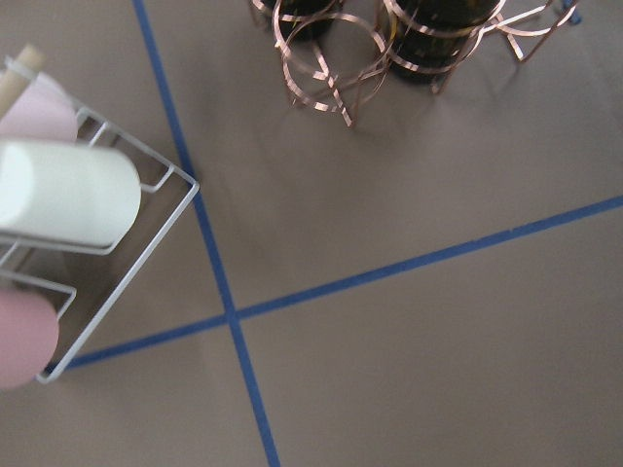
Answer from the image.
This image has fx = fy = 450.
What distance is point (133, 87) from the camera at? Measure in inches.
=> Seen from the camera, point (133, 87) lies at a depth of 17.1 in.
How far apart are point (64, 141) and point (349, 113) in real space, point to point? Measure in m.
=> Measured point to point, point (64, 141) and point (349, 113) are 0.241 m apart.
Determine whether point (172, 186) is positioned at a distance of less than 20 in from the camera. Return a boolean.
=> true
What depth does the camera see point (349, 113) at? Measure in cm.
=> The camera sees point (349, 113) at a depth of 42.6 cm.
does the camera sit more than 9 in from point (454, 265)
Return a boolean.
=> true
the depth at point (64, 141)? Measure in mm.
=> In camera coordinates, point (64, 141) has a depth of 328 mm.
